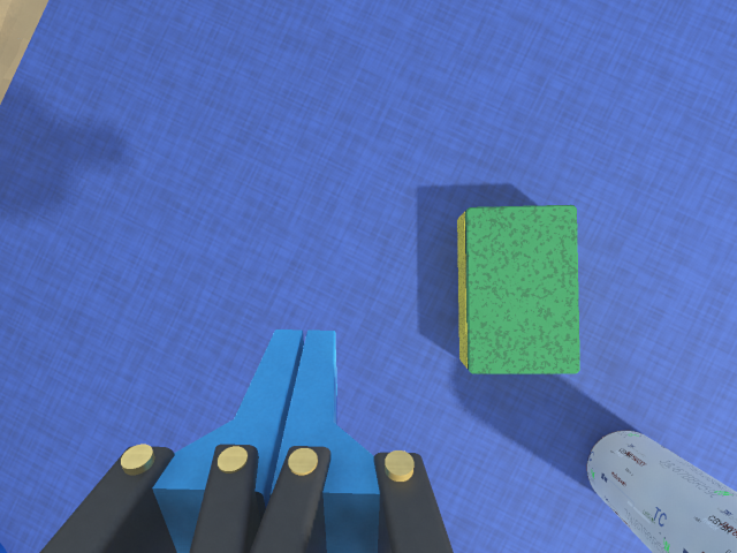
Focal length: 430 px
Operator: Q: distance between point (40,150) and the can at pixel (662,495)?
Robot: Best guess: 47.1 cm.
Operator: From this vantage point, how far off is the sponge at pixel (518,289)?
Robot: I'd estimate 26.5 cm.
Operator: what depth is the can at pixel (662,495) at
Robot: It's 22.3 cm away.
